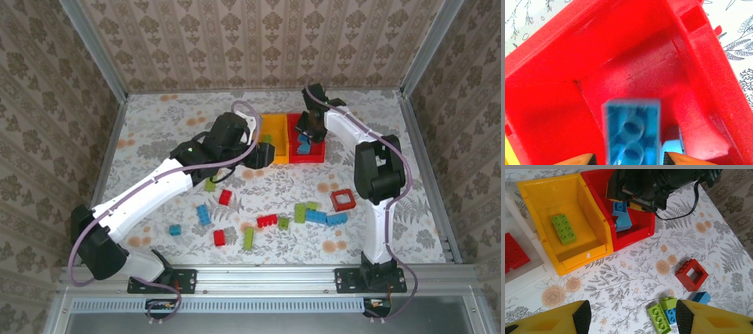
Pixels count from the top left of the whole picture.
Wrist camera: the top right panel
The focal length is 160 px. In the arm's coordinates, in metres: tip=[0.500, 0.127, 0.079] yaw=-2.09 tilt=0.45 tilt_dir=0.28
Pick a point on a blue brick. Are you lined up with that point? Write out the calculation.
Blue brick: at (632, 153)
Where the gripper would land: (630, 160)
Offset right in the image: about 0.003 m
Offset up in the image: about 0.007 m
Image right, in the arm's axes = (cos(yaw), sin(yaw)) = (cos(-2.09), sin(-2.09)) = (-0.496, -0.868)
Image up, in the arm's axes = (-sin(yaw), cos(yaw)) = (0.868, -0.496)
Move = offset right * image right + offset up * image up = 0.003 * (-0.496, -0.868) + 0.007 * (0.868, -0.496) = (0.005, -0.006) m
Goal = tip + move = (0.500, 0.127) + (0.005, -0.006) = (0.505, 0.121) m
Length of the move = sqrt(0.005^2 + (-0.006)^2) = 0.008 m
Lined up (within 0.02 m)? 0.008 < 0.02, so yes
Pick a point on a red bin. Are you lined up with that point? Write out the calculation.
Red bin: at (549, 124)
Where the gripper would land: (630, 160)
Offset right in the image: about -0.061 m
Offset up in the image: about 0.016 m
Image right, in the arm's axes = (cos(yaw), sin(yaw)) = (cos(-2.09), sin(-2.09)) = (-0.496, -0.868)
Image up, in the arm's axes = (-sin(yaw), cos(yaw)) = (0.868, -0.496)
Move = offset right * image right + offset up * image up = -0.061 * (-0.496, -0.868) + 0.016 * (0.868, -0.496) = (0.044, 0.045) m
Goal = tip + move = (0.500, 0.127) + (0.044, 0.045) = (0.544, 0.172) m
Length of the move = sqrt(0.044^2 + 0.045^2) = 0.063 m
Lined up (within 0.02 m)? 0.063 >= 0.02, so no
